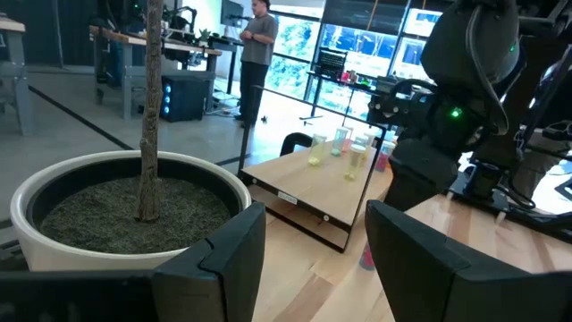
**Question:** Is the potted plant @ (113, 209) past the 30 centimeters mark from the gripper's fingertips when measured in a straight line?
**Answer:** nope

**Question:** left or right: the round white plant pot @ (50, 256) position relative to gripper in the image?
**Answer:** left

